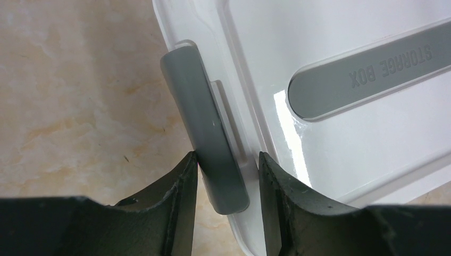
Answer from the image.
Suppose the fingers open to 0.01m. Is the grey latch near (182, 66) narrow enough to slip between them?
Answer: No.
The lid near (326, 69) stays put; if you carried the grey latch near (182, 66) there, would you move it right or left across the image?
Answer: Right.
